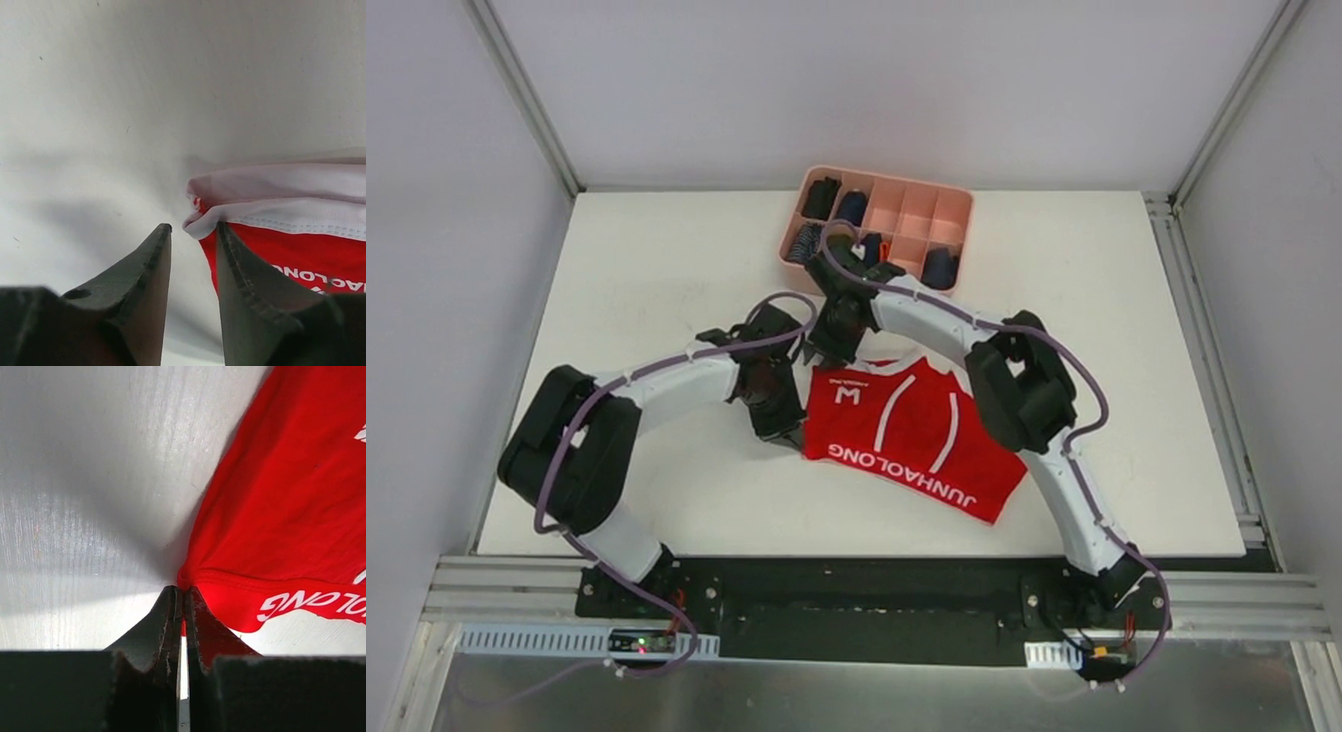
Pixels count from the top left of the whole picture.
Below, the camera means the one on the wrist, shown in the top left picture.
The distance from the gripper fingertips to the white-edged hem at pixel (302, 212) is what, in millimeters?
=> 51 mm.
